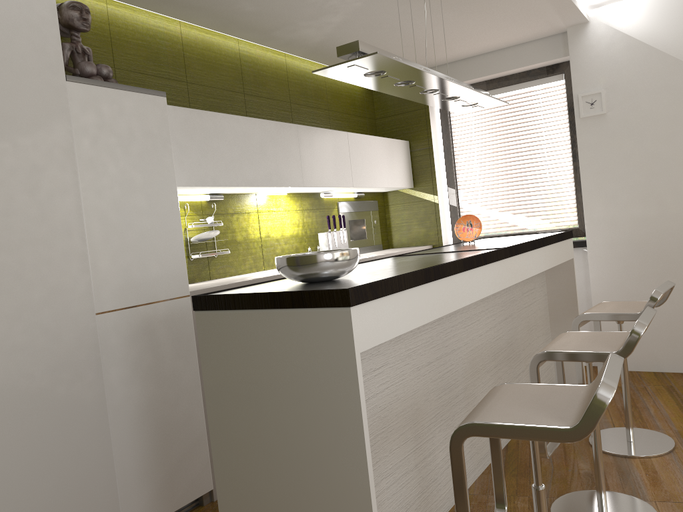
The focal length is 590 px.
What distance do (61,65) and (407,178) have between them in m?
3.41

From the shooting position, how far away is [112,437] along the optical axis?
8.39 feet

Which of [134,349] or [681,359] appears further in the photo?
[681,359]

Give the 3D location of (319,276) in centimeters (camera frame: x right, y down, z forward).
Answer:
(-8, 7, 205)

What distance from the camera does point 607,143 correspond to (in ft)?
14.6

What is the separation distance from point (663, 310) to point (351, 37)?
303cm

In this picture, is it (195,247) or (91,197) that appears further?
(195,247)

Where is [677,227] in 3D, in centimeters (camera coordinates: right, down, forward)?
(242, -20, 426)

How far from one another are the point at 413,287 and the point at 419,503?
984 mm

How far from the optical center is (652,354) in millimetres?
4430

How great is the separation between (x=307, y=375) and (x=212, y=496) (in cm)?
157

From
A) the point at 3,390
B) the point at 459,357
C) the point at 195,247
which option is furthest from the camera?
the point at 195,247

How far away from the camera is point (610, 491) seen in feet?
8.80

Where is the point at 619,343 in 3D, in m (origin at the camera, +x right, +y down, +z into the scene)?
(1.11, 0.35, 2.35)

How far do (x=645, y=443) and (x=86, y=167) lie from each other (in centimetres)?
309

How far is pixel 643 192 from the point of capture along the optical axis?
436 cm

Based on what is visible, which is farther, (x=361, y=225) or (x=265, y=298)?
(x=361, y=225)

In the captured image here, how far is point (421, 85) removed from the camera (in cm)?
297

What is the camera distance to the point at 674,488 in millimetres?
2642

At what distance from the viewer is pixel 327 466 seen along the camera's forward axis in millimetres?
1825

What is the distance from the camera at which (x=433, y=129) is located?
5395 mm

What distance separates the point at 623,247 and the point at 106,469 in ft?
12.5

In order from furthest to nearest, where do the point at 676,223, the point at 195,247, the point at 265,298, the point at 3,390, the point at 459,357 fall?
1. the point at 676,223
2. the point at 195,247
3. the point at 459,357
4. the point at 3,390
5. the point at 265,298
